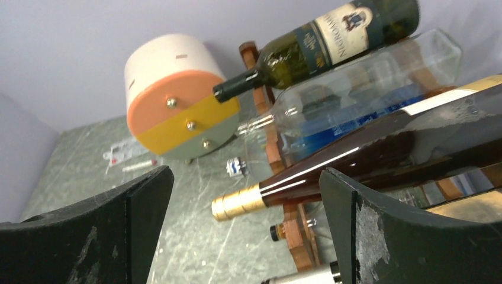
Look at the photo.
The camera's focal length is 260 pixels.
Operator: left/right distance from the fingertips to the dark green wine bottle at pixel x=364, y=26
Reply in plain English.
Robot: Roughly 142 millimeters right for the dark green wine bottle at pixel x=364, y=26.
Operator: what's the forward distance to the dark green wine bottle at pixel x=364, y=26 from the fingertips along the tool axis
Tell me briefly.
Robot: 234 millimeters or so.
